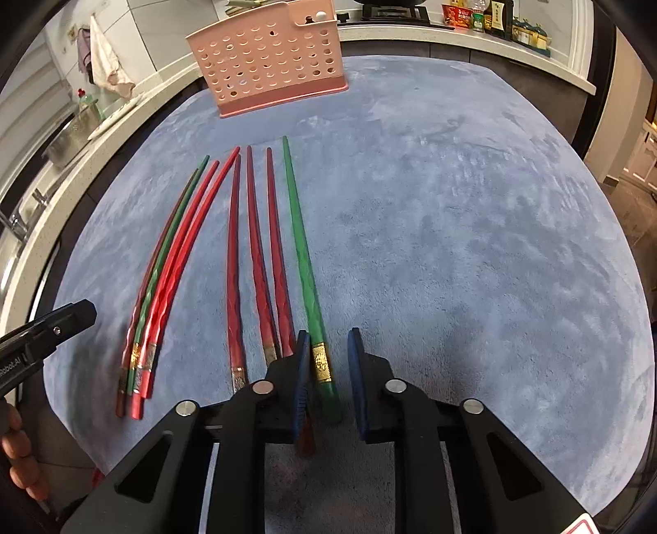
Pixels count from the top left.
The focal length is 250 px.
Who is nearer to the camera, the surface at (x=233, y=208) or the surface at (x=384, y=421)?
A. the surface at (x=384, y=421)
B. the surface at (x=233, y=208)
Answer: A
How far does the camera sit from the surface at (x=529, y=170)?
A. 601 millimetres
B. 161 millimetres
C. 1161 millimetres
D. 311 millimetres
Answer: B
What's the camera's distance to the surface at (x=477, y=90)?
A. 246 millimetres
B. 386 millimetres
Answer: A
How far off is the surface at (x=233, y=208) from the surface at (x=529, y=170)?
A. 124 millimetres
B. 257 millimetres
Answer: B
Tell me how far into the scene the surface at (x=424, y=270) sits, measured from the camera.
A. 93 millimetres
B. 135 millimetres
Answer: B
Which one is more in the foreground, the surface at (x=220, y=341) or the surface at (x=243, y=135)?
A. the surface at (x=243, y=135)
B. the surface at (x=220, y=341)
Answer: B
